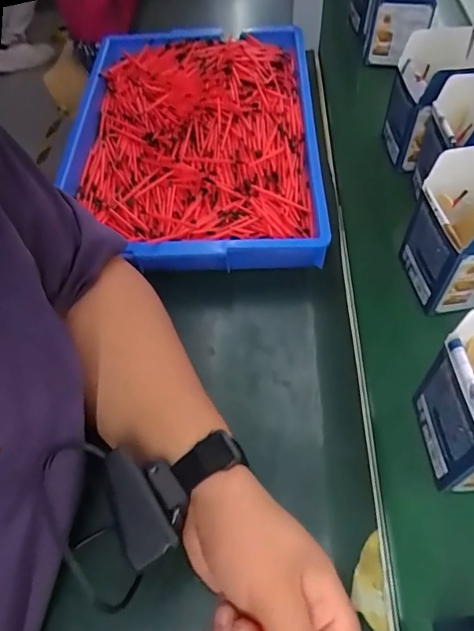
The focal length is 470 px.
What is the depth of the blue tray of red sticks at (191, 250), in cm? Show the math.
Endpoints: (56, 173), (322, 173)
Actual size: about 31.2 cm
Apparent size = 322 - 56 = 266 px
Distance = focal length * actual size / apparent size = 470 * 31.2 / 266 = 55.1 cm
